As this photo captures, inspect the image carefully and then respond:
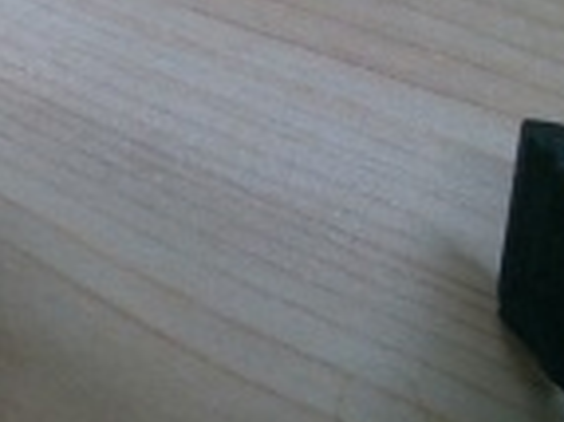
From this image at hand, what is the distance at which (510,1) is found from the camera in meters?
0.132

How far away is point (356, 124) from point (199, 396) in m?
0.042

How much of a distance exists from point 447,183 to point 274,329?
3.1 centimetres

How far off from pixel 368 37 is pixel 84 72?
1.62 inches

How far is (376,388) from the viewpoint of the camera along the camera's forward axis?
105 millimetres

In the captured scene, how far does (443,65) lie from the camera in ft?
0.411

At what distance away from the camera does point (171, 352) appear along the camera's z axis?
10.3 centimetres

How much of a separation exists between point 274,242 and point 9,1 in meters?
0.052

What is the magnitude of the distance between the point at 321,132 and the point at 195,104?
0.057ft

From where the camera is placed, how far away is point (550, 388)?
0.109 metres

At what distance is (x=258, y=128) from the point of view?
0.117 meters

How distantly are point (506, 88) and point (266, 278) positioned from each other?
45 mm

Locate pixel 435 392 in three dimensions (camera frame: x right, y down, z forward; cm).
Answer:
(1.7, 2.1, 10.6)

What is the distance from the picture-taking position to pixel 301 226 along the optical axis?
0.112 meters

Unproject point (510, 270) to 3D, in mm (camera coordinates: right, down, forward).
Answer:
(25, 6, 103)

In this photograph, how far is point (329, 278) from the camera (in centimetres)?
11.0

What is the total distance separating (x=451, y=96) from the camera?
123 millimetres

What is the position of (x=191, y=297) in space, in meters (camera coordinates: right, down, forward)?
(-0.011, 0.010, 0.106)
